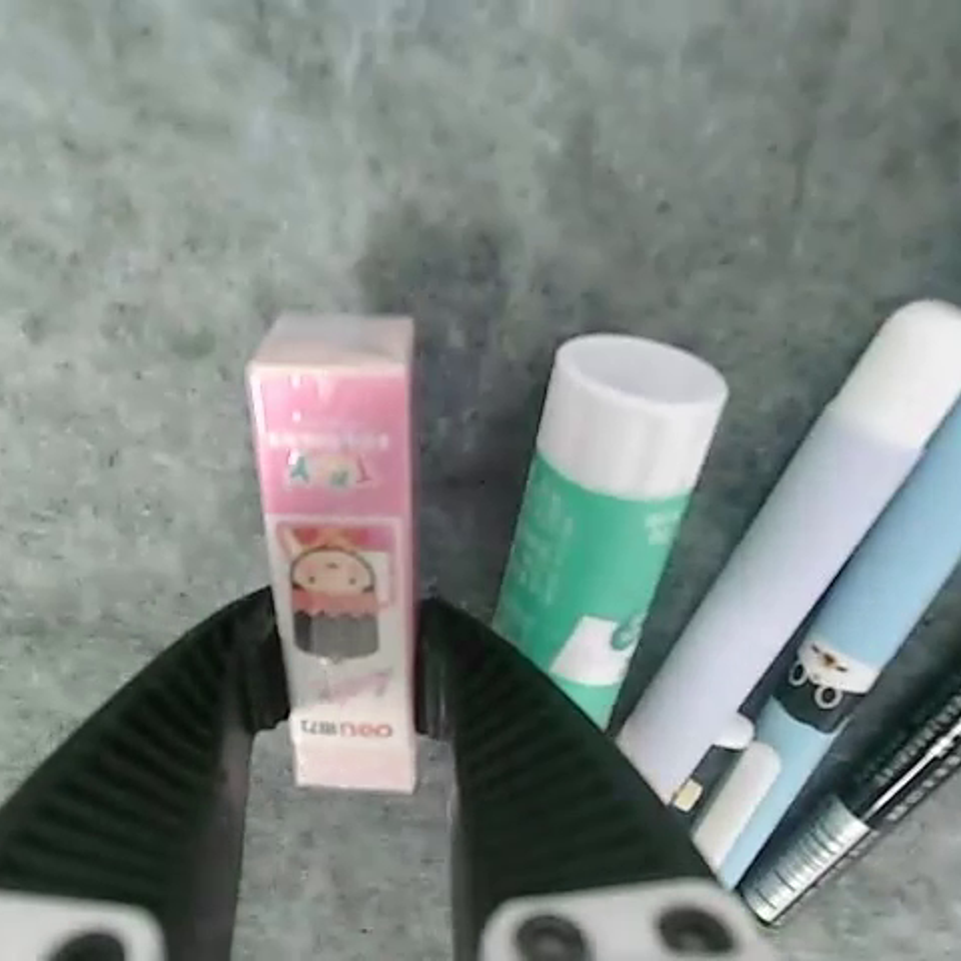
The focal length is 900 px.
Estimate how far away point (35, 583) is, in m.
0.15
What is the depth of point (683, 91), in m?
0.10
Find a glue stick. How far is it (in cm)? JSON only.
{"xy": [609, 501], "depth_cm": 10.8}
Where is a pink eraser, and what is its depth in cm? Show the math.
Position in the image: (333, 471)
Endpoints: (266, 554), (415, 552)
Span in pixels = √((415 - 266)² + (554 - 552)²) = 149 px
Actual span ≈ 1.8 cm
Distance = focal length × actual span / span in pixels = 900 × 1.8 / 149 = 10.9 cm
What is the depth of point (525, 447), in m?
0.13
